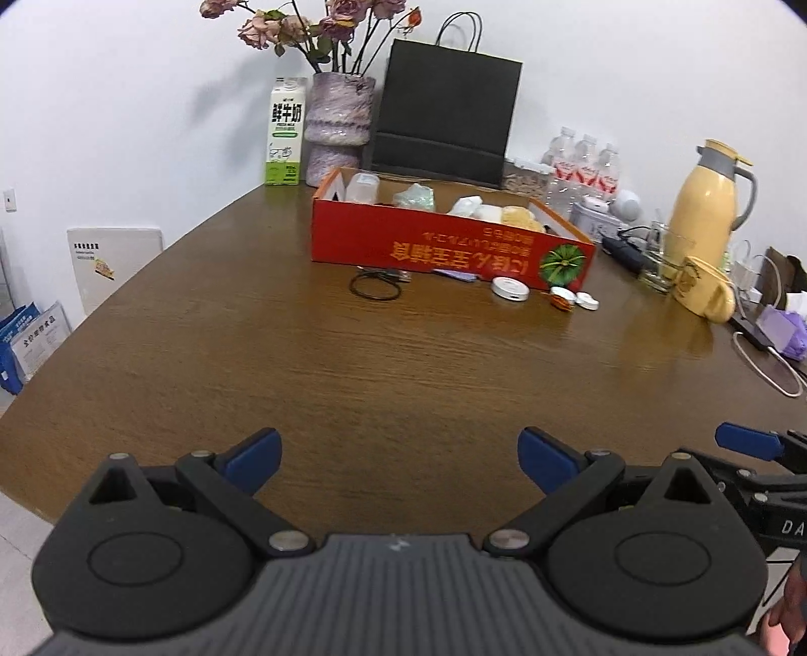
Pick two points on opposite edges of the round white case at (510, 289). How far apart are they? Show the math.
Actual size ~ 4.2 cm
Edges: (491, 283), (528, 295)
Apparent size = sqrt((528 - 491)**2 + (295 - 283)**2) = 39 px
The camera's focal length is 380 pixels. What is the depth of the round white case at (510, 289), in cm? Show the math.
Depth = focal length * actual size / apparent size = 380 * 4.2 / 39 = 40.9 cm
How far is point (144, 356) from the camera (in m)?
0.236
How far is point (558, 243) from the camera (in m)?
0.391
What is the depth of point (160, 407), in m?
0.201
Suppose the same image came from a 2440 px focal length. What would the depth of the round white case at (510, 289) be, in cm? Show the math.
Depth = focal length * actual size / apparent size = 2440 * 4.2 / 39 = 262.8 cm
